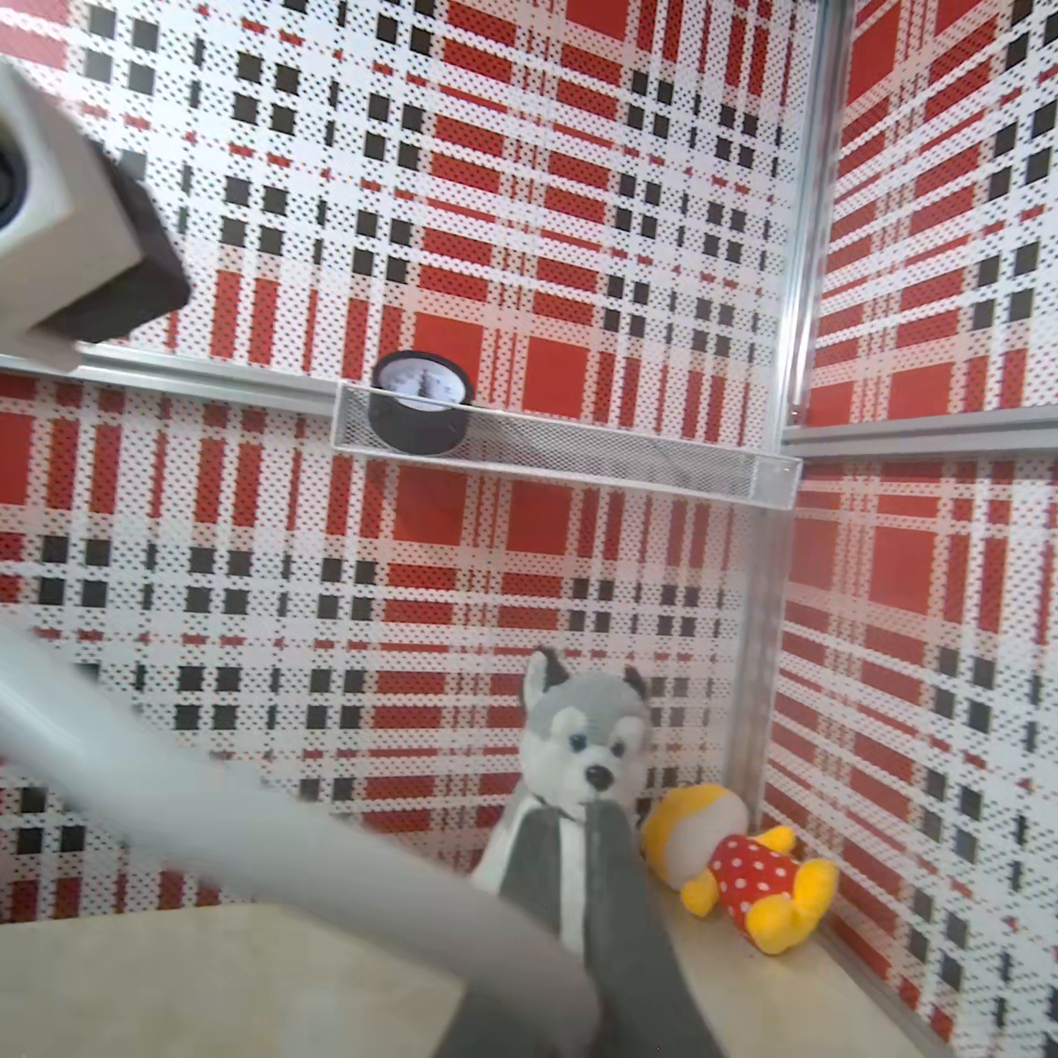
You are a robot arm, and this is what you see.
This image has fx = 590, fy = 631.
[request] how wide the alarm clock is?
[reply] 7.8 centimeters
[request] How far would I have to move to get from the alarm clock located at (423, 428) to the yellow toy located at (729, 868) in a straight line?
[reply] 47.7 centimeters
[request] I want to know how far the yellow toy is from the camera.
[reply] 56.6 centimeters
